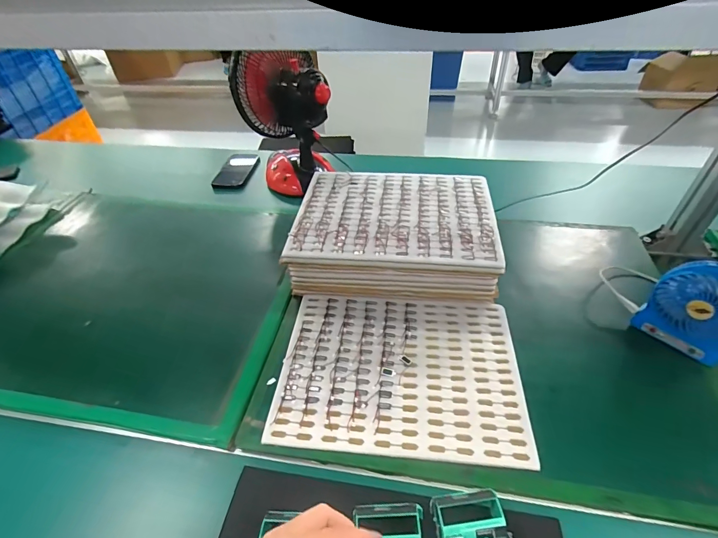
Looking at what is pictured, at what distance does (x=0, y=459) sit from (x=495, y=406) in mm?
815

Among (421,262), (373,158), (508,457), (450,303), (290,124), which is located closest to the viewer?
(508,457)

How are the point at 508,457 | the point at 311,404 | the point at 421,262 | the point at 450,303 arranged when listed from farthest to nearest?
1. the point at 450,303
2. the point at 421,262
3. the point at 311,404
4. the point at 508,457

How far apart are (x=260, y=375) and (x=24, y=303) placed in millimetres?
466

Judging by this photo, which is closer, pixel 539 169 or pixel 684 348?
pixel 684 348

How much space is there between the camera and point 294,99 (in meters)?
0.716

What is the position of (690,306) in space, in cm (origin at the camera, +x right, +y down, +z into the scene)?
(42.4, 4.8, 47.9)

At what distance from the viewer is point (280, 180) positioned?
0.856 m

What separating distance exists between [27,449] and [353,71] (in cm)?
140.0

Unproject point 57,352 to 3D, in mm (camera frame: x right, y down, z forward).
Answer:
(-463, 129, 576)

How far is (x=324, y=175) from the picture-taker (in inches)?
27.18

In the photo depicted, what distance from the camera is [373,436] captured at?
446 mm

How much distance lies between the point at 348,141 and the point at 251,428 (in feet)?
3.606

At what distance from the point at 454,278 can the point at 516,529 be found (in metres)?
0.314

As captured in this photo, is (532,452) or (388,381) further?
(388,381)

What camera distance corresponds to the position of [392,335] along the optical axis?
0.548m

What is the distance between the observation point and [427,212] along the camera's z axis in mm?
603

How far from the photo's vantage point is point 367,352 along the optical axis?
53.2cm

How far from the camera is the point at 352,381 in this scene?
0.499 m

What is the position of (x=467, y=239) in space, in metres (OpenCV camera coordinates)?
(0.160, -0.043, 0.551)

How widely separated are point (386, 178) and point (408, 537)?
20.89 inches

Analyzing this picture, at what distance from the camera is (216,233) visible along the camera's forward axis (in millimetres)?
740

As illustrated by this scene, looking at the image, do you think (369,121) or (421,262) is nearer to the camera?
(421,262)
